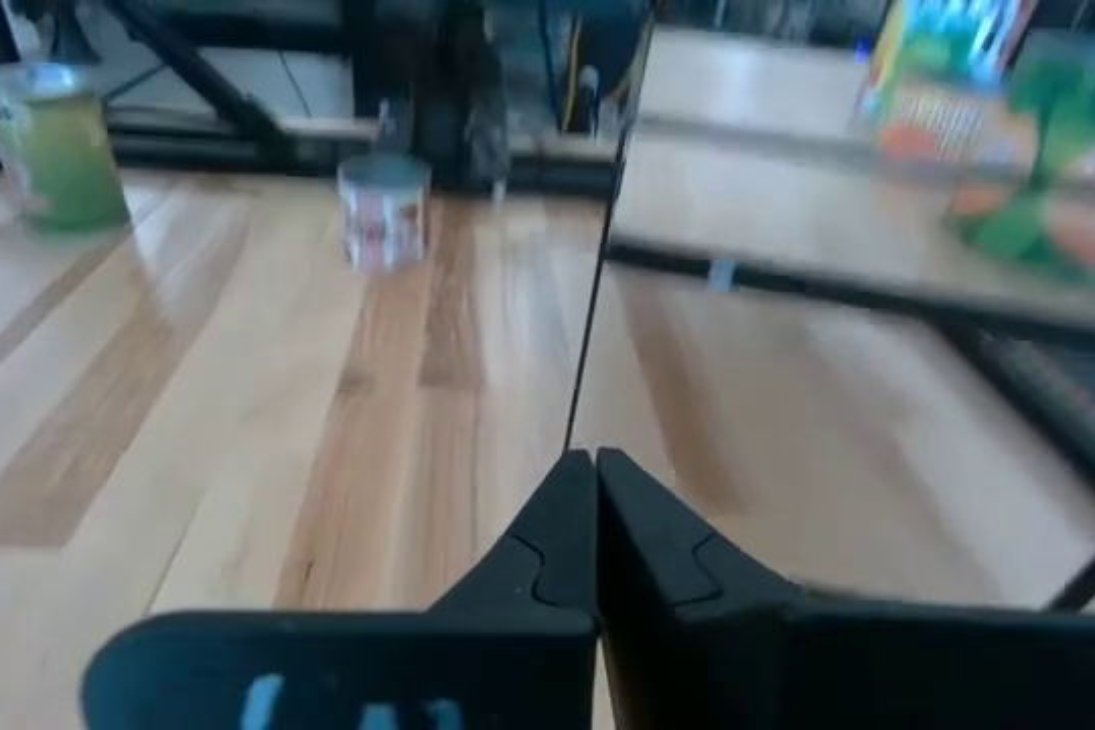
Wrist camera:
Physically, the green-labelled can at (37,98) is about 11.4 cm in length.
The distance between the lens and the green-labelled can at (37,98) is 40.9 cm.
